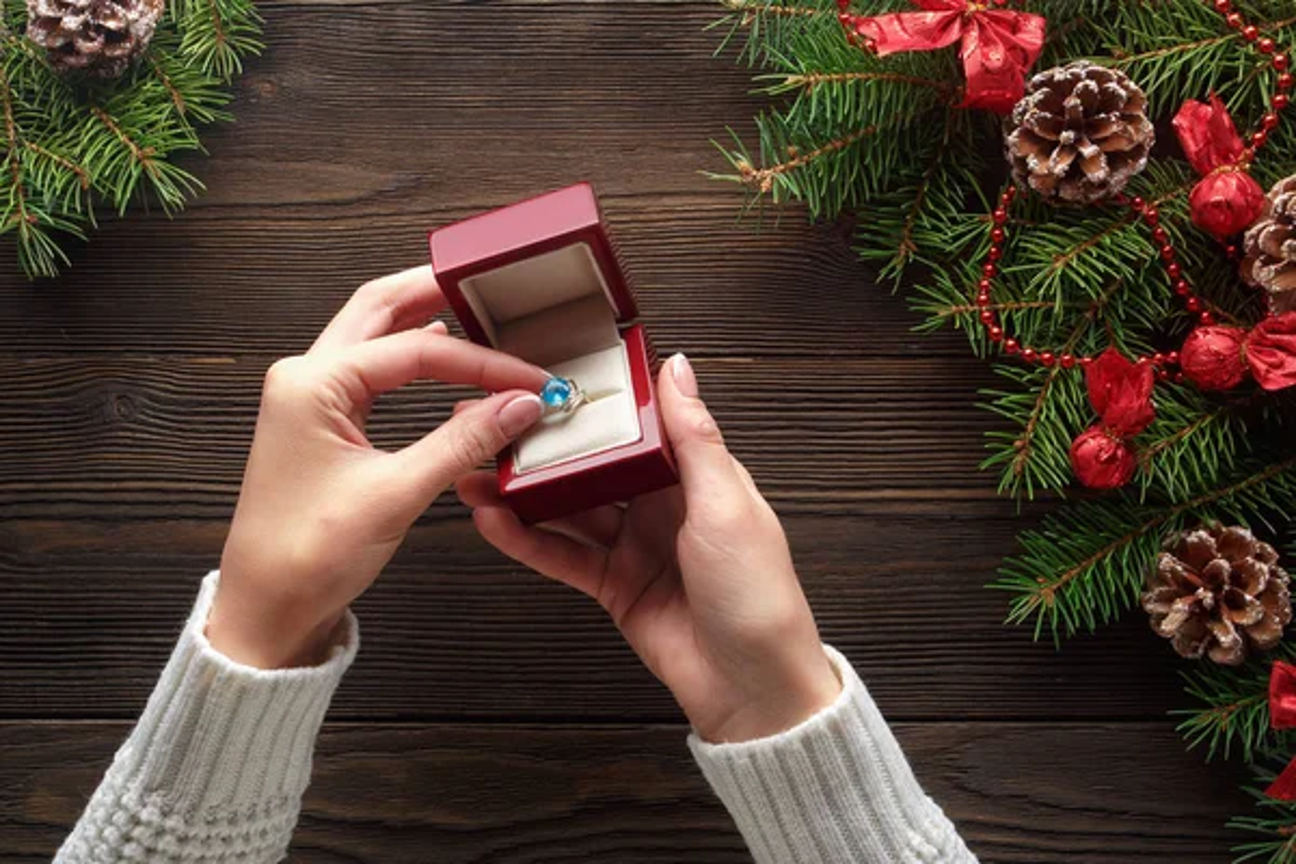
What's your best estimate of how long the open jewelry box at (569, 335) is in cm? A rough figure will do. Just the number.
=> 11
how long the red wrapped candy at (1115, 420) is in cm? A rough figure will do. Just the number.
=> 5
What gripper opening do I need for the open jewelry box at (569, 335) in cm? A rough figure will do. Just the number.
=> 6
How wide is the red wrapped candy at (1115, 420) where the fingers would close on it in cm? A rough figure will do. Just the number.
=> 2
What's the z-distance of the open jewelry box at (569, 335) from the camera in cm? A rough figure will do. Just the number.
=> 60
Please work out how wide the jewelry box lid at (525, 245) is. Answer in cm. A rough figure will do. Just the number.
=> 6
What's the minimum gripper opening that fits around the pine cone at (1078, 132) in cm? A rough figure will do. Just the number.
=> 6
